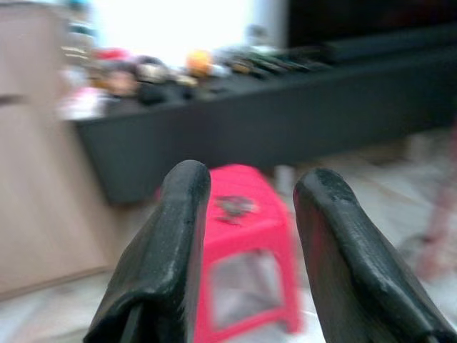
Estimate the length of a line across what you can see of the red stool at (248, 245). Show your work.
True size ≈ 44.2 cm
Edge pixels: (248, 166), (248, 329)
Apparent size = 329 − 166 = 163 px
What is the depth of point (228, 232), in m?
0.619
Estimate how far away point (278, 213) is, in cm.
66.2
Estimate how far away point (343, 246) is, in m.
0.062
